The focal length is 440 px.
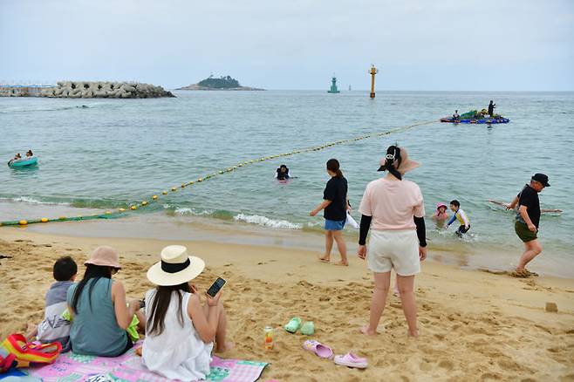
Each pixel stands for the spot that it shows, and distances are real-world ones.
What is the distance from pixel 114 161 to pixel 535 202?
1586 cm

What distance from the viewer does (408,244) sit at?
383 cm

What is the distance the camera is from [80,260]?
6914mm

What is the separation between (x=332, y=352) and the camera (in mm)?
4012

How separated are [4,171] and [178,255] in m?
15.9

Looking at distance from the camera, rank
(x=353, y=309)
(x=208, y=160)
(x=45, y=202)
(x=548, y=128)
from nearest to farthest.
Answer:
(x=353, y=309) → (x=45, y=202) → (x=208, y=160) → (x=548, y=128)

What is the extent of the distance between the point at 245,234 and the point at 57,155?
1397 centimetres

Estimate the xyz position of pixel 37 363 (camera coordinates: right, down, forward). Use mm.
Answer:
(-2023, 1399, 3543)

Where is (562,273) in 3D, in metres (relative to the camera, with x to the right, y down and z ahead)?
(4.60, 1.38, 7.29)

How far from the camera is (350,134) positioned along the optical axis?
2942 cm

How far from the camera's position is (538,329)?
4.51m

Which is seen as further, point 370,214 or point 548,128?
point 548,128

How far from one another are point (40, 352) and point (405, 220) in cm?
323

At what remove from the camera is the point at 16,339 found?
11.4ft

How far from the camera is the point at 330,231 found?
6.66m

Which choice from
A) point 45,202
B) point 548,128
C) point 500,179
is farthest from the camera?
point 548,128

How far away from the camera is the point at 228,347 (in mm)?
3990

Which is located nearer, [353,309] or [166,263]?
[166,263]

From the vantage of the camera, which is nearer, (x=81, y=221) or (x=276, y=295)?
(x=276, y=295)

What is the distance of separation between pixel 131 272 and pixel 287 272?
226 cm

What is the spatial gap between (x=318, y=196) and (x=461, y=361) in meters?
8.78

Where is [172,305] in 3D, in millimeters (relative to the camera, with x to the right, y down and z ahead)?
(-865, 865, 3291)

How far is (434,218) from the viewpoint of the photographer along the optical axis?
9.95m
